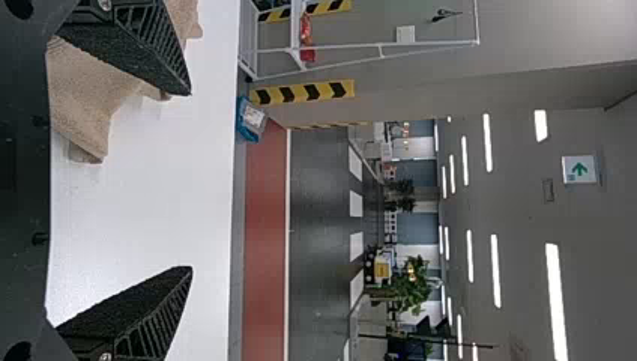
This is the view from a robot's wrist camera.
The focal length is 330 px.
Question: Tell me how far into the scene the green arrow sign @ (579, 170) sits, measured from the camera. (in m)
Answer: 2.68 m

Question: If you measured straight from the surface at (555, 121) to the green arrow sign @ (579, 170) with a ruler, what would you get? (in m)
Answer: 1.02 m

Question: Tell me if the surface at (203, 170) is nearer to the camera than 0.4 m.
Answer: nope

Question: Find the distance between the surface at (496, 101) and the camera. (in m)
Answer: 2.48 m

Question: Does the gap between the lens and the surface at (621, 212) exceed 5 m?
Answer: nope

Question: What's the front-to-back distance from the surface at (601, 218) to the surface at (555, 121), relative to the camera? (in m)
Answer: 0.77 m

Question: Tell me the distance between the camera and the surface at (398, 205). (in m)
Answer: 12.45 m

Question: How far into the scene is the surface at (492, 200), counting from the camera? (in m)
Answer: 6.09 m

